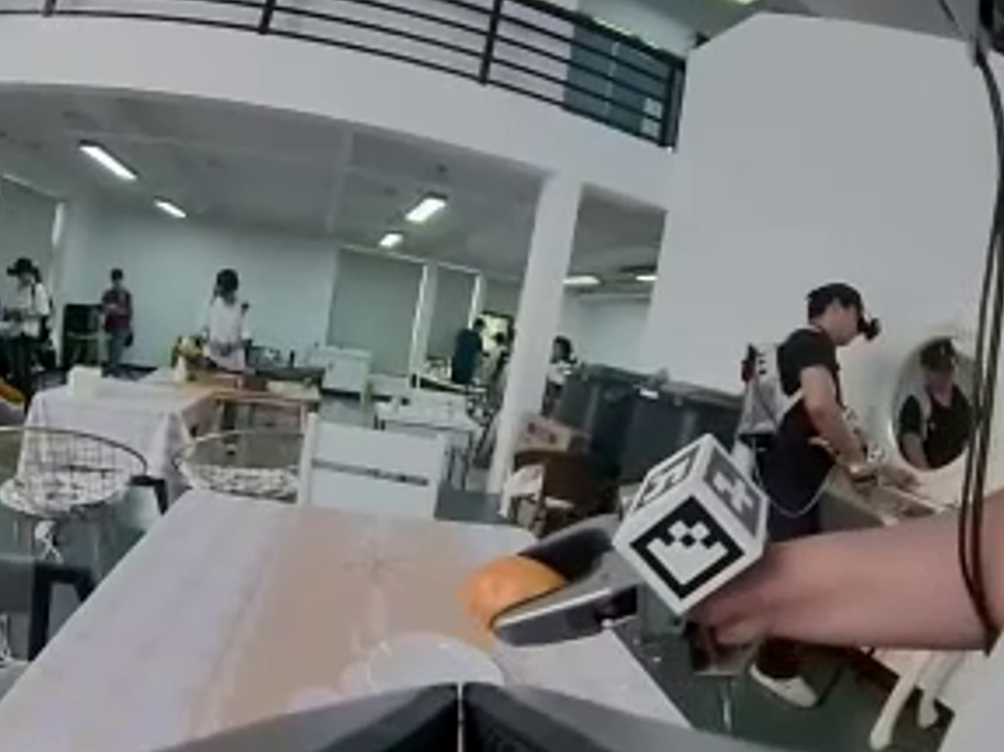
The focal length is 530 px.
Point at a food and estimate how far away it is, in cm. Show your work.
Position in the image: (502, 585)
Endpoints: (466, 607), (543, 565)
Size in pixels = sqrt((543 - 466)^2 + (607 - 565)^2) = 88 px
Physical size: about 6.5 cm
Distance = focal length * physical size / size in pixels = 530 * 6.5 / 88 = 39.1 cm
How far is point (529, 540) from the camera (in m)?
1.05
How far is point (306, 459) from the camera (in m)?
1.33
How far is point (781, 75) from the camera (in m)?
2.64
